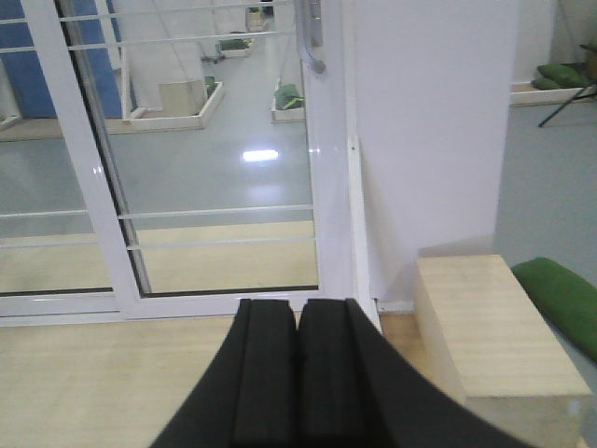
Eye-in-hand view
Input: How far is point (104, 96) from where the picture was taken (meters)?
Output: 1.21 meters
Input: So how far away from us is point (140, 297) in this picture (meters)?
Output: 1.47 meters
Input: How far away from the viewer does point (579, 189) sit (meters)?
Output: 2.05 meters
